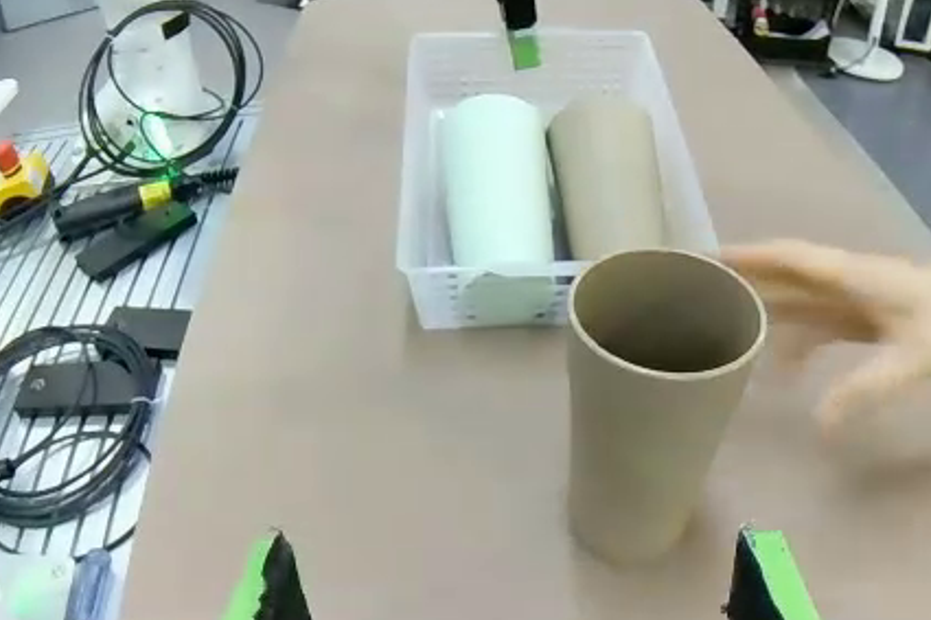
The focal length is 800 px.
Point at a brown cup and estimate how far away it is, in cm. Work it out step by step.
Position in the image: (667, 323)
Edge pixels: (571, 403), (733, 409)
Size in pixels = √((733 − 571)² + (409 − 403)²) = 162 px
Actual size ≈ 7.3 cm
Distance from the camera = focal length × actual size / size in pixels = 800 × 7.3 / 162 = 36.0 cm
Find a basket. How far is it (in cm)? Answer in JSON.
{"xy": [452, 66], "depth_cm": 68.5}
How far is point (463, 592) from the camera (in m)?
0.411
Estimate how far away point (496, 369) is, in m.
0.537
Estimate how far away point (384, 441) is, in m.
0.487
